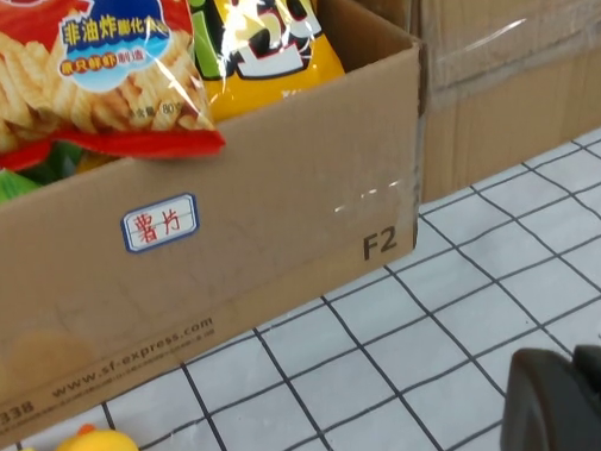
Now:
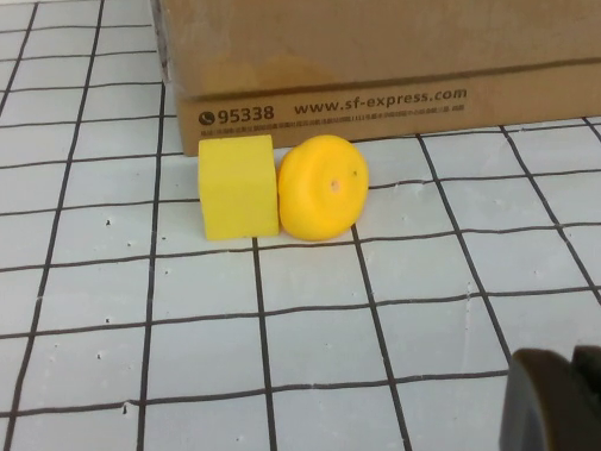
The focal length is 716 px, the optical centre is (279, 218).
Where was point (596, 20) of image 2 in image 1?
[299, 235]
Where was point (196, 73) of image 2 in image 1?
out of view
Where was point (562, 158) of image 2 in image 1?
[310, 351]
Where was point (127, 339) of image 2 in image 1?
out of view
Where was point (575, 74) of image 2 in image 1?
[298, 274]
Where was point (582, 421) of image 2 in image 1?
on the gripper
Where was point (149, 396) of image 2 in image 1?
out of view
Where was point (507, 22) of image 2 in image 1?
[223, 264]
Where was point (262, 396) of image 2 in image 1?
out of view
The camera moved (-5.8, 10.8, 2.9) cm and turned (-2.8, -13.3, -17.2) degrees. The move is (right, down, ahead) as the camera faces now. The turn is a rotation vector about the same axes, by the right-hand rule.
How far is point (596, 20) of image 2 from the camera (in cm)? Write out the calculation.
Same point in image 1: (299, 235)
Lens distortion: small
Without the rotation = (299, 235) rotated by (2.8, 13.3, 17.2) degrees = (466, 231)
Disparity in y = 231 - 20 = 211 px
Pixels from centre = 231 - 218 = 13 px
Depth = (focal length * move down - pixels from centre * move ahead) / disparity = (716 * 10.8 - 13 * 2.9) / 211 = (7732.8 - 37.7) / 211 = 7695.1 / 211 = 36.5 cm
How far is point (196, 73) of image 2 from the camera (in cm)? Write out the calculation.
Same point in image 1: out of view, so can't triangulate
Depth by eye ~ 36.1 cm
